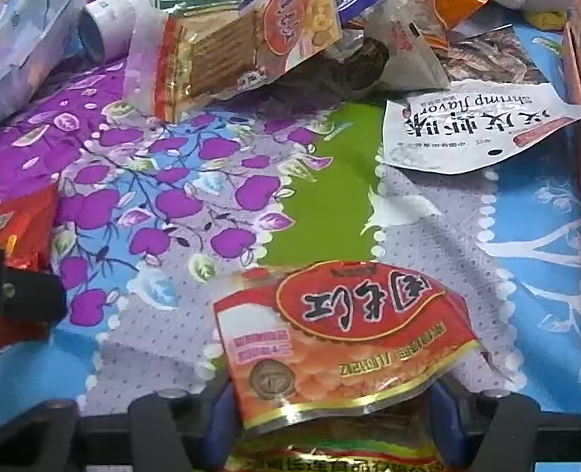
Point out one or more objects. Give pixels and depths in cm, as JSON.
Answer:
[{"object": "white shrimp snack bag", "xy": [470, 122], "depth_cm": 28.9}]

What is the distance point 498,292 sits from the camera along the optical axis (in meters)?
0.187

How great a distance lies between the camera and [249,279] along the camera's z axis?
0.147 metres

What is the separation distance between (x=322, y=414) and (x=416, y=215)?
0.136 meters

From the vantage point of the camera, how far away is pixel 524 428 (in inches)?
3.00

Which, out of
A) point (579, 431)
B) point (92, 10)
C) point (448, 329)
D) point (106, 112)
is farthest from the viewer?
point (92, 10)

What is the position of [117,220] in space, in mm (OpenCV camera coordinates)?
(-83, -7, 241)

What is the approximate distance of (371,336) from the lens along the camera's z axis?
0.129 m

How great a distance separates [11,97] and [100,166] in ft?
0.377

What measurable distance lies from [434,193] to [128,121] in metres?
0.202

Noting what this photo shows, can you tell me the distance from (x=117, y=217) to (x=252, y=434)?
158 millimetres

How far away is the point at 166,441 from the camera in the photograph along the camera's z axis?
7.8 centimetres

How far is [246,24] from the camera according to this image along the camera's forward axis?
33.5 cm

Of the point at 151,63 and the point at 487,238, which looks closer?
the point at 487,238

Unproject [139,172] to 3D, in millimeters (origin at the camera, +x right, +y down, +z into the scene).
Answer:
(-81, -34, 271)

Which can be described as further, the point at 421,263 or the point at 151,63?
the point at 151,63

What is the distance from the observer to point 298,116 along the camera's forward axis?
1.050 ft

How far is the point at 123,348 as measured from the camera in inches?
7.37
